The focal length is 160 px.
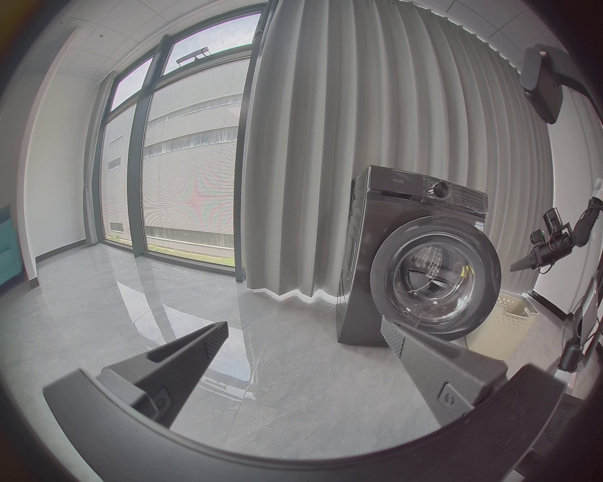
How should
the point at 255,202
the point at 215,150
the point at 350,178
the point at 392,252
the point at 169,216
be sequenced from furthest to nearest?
the point at 169,216
the point at 215,150
the point at 255,202
the point at 350,178
the point at 392,252

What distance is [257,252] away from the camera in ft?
3.589

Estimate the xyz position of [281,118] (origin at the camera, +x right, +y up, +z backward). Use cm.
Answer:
(-11.3, 74.1, -84.3)

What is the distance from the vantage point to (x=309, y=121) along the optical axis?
845 mm

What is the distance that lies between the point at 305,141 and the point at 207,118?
38.56 inches

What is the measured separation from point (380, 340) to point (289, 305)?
1.946 feet

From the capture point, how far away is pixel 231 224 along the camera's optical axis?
131.1 cm

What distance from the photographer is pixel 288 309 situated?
101.3cm

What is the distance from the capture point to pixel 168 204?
1.363 m

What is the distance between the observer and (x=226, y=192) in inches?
48.38

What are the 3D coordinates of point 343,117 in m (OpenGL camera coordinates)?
(0.256, 0.734, -0.813)

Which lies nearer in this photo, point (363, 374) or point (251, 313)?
point (363, 374)

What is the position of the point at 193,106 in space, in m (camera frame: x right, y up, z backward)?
(-1.002, 1.265, -1.084)

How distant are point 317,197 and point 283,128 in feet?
1.558

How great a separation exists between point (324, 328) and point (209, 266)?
1.140 meters

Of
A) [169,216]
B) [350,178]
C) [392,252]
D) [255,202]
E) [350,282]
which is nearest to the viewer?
[392,252]

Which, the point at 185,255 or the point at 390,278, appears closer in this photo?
the point at 390,278

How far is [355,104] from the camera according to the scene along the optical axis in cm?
76.5

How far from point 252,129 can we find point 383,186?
83.5 cm

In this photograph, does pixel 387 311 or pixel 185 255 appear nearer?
pixel 387 311

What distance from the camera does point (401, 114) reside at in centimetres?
77.4

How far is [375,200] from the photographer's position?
1.792ft

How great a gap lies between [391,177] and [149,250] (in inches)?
93.63
